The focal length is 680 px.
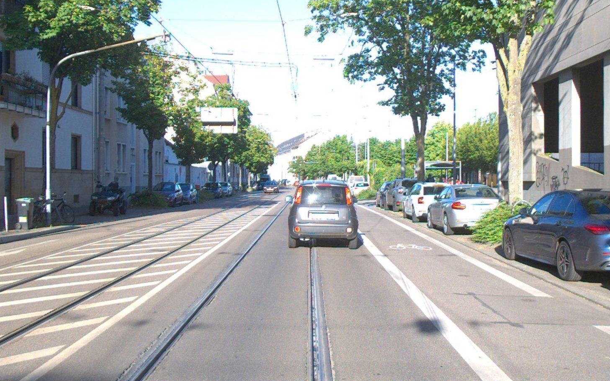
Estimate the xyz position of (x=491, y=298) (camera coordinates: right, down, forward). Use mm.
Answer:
(2538, 1397, 9147)

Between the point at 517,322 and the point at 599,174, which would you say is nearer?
the point at 517,322

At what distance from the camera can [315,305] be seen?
839 centimetres

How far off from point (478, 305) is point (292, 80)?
23078 millimetres

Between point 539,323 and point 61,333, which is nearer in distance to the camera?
point 61,333

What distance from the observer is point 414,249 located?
609 inches

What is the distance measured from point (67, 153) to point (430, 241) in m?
22.3

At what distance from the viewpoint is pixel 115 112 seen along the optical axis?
42.0 metres

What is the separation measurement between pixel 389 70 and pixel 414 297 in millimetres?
20763

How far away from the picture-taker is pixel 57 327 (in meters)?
7.21

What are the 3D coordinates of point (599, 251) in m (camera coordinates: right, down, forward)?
(4.49, 0.88, 10.21)

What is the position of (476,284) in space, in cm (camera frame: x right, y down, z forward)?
(264, 138, 1037)

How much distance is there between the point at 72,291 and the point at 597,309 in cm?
706

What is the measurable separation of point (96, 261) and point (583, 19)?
1794 centimetres

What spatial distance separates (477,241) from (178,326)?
1148 centimetres

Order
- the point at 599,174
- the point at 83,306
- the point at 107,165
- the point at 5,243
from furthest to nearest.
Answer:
1. the point at 107,165
2. the point at 599,174
3. the point at 5,243
4. the point at 83,306

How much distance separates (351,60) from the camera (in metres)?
28.4

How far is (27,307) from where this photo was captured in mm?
8364

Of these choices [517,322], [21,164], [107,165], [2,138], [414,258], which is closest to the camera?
[517,322]

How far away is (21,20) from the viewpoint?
21.8 metres

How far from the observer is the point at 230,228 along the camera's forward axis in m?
21.9

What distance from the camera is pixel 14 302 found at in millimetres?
8778

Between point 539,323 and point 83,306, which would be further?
point 83,306
